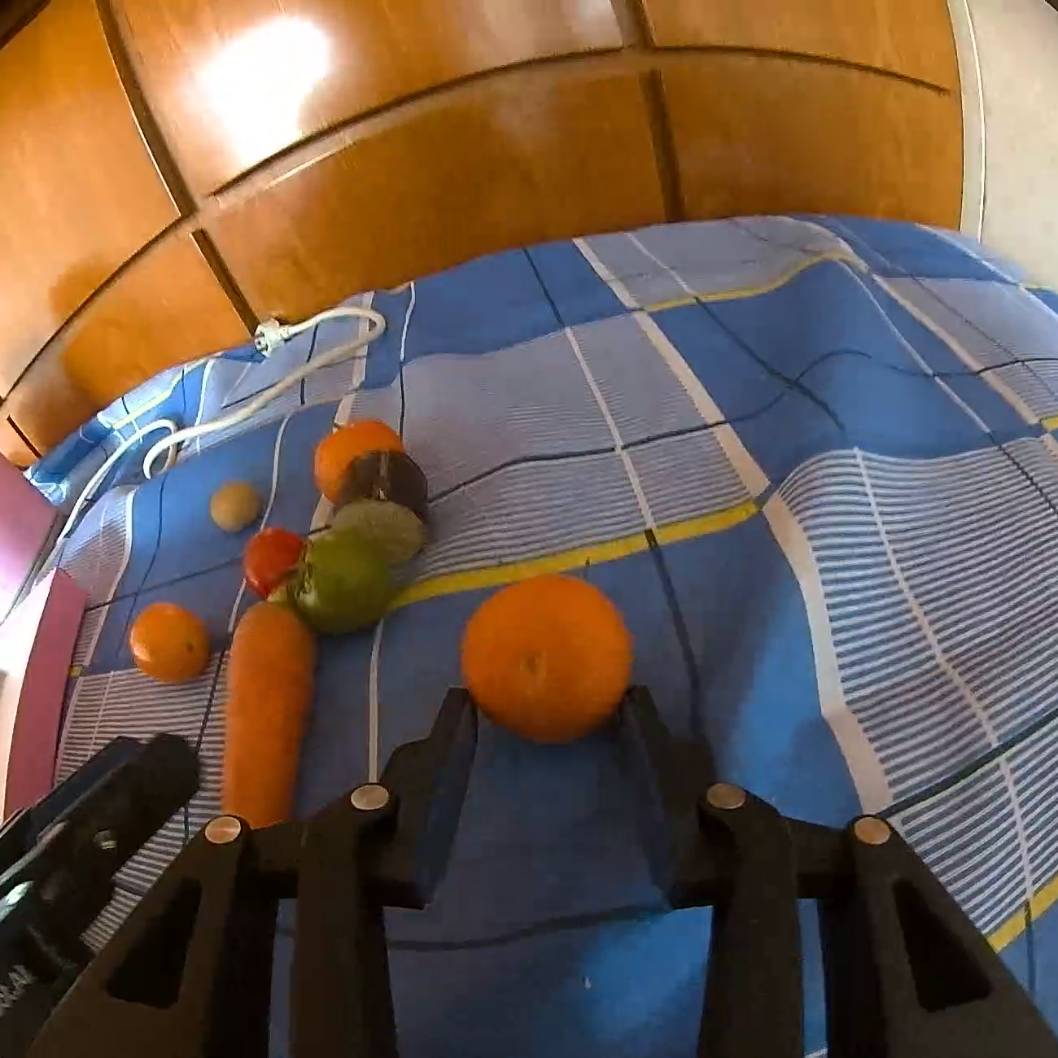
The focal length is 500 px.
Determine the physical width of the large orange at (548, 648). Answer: I'd say 3.9 cm.
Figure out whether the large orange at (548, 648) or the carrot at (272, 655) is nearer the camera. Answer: The nearer one is the large orange.
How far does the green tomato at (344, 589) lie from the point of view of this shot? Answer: Depth: 15.0 cm.
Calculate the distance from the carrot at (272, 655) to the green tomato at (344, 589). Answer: 3.2 cm or so.
